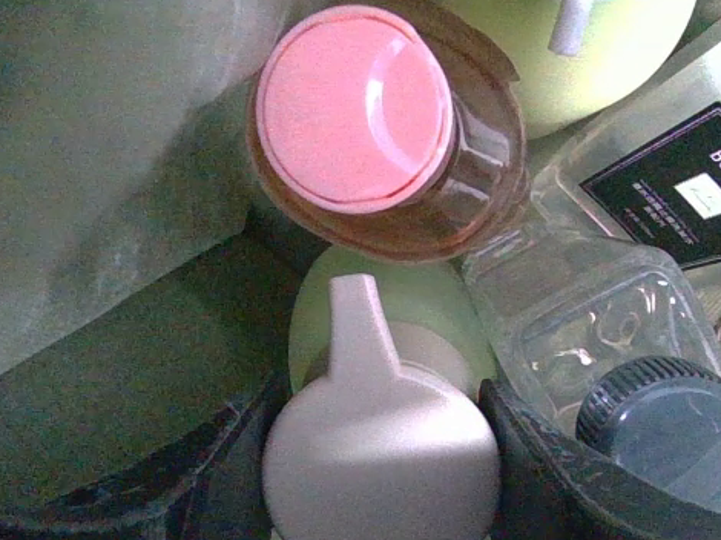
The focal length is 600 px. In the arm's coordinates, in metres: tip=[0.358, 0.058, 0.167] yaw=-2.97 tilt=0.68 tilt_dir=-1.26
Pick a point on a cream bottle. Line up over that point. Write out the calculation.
Cream bottle: pixel (381, 500)
Spot straight below the gripper: (396, 388)
Error right in the image ~ 0.002 m
Error up in the image ~ -0.007 m
Image right, in the arm's axes = (cos(yaw), sin(yaw)) = (cos(-2.97), sin(-2.97)) = (-0.985, -0.171)
Image up, in the arm's axes = (-sin(yaw), cos(yaw)) = (0.171, -0.985)
Move = error right * image right + error up * image up = 0.002 * (-0.985, -0.171) + (-0.007) * (0.171, -0.985) = (-0.003, 0.007) m
New position = tip + move = (0.358, 0.058) + (-0.003, 0.007) = (0.355, 0.065) m
Length of the move = sqrt((-0.003)**2 + 0.007**2) = 0.008 m
Lined up already (within 0.02 m)? 0.008 < 0.02, so yes
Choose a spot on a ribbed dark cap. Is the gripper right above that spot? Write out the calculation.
Ribbed dark cap: pixel (677, 431)
Spot straight below the gripper: (396, 388)
Error right in the image ~ 0.058 m
Error up in the image ~ 0.002 m
Image right, in the arm's axes = (cos(yaw), sin(yaw)) = (cos(-2.97), sin(-2.97)) = (-0.985, -0.171)
Image up, in the arm's axes = (-sin(yaw), cos(yaw)) = (0.171, -0.985)
Move = error right * image right + error up * image up = 0.058 * (-0.985, -0.171) + 0.002 * (0.171, -0.985) = (-0.057, -0.012) m
New position = tip + move = (0.358, 0.058) + (-0.057, -0.012) = (0.301, 0.046) m
Length of the move = sqrt((-0.057)**2 + (-0.012)**2) = 0.058 m
Lined up (within 0.02 m)? 0.058 >= 0.02, so no
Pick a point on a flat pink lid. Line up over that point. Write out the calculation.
Flat pink lid: pixel (355, 117)
Spot straight below the gripper: (396, 388)
Error right in the image ~ -0.001 m
Error up in the image ~ 0.060 m
Image right, in the arm's axes = (cos(yaw), sin(yaw)) = (cos(-2.97), sin(-2.97)) = (-0.985, -0.171)
Image up, in the arm's axes = (-sin(yaw), cos(yaw)) = (0.171, -0.985)
Move = error right * image right + error up * image up = -0.001 * (-0.985, -0.171) + 0.060 * (0.171, -0.985) = (0.011, -0.059) m
New position = tip + move = (0.358, 0.058) + (0.011, -0.059) = (0.369, -0.001) m
Length of the move = sqrt(0.011**2 + (-0.059)**2) = 0.060 m
Lined up already (within 0.02 m)? 0.060 >= 0.02, so no
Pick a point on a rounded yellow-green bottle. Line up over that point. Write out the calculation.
Rounded yellow-green bottle: pixel (516, 2)
Spot straight below the gripper: (396, 388)
Error right in the image ~ 0.026 m
Error up in the image ~ 0.093 m
Image right, in the arm's axes = (cos(yaw), sin(yaw)) = (cos(-2.97), sin(-2.97)) = (-0.985, -0.171)
Image up, in the arm's axes = (-sin(yaw), cos(yaw)) = (0.171, -0.985)
Move = error right * image right + error up * image up = 0.026 * (-0.985, -0.171) + 0.093 * (0.171, -0.985) = (-0.010, -0.096) m
New position = tip + move = (0.358, 0.058) + (-0.010, -0.096) = (0.348, -0.038) m
Length of the move = sqrt((-0.010)**2 + (-0.096)**2) = 0.097 m
Lined up already (within 0.02 m)? 0.097 >= 0.02, so no
